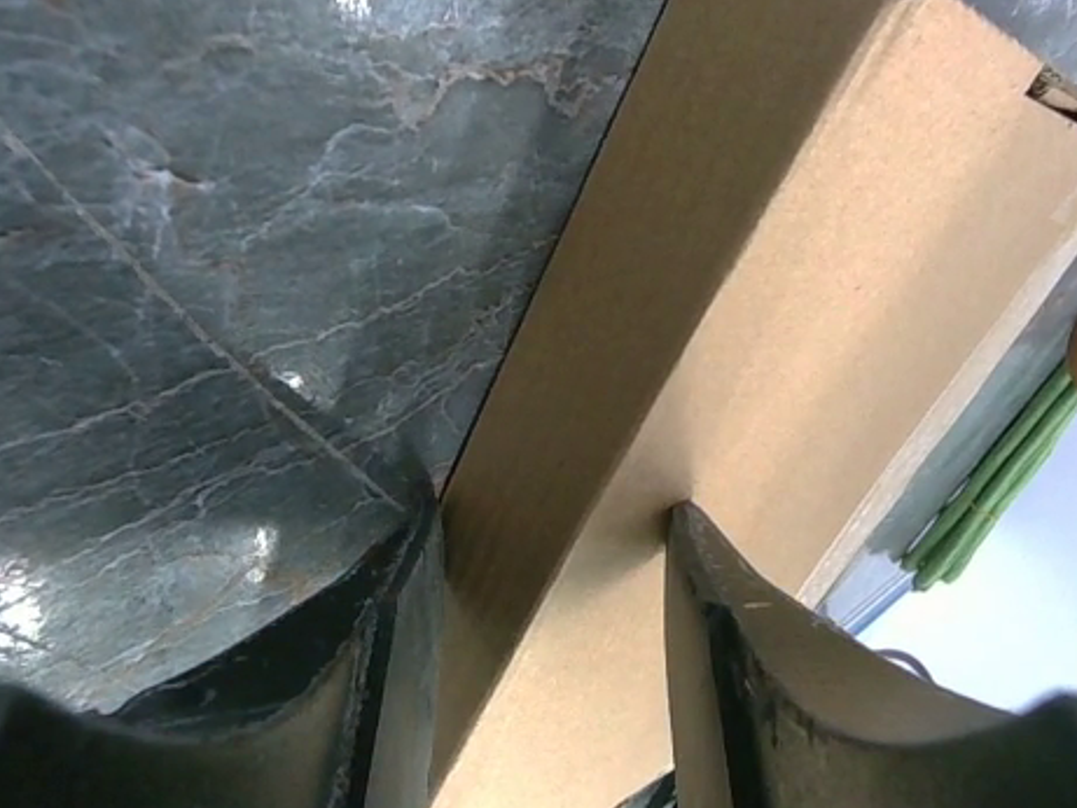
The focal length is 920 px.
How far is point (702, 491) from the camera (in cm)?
14.4
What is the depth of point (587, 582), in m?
0.137
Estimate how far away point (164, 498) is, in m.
0.107
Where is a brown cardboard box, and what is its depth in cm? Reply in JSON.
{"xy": [844, 187], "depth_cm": 11.1}
